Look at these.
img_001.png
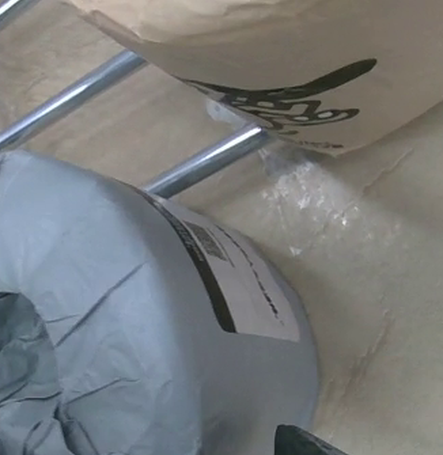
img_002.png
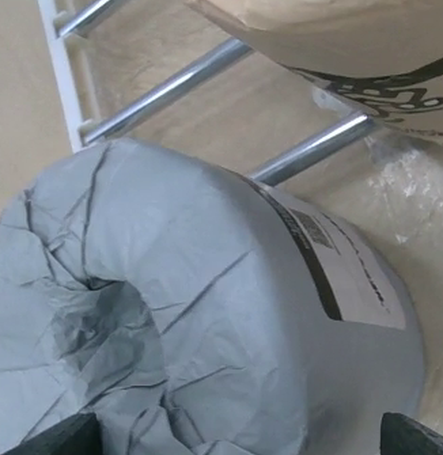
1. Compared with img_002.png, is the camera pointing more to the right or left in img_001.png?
right
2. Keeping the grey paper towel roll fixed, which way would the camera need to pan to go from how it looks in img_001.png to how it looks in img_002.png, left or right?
left
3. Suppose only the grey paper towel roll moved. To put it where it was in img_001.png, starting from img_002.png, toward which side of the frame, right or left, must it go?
left
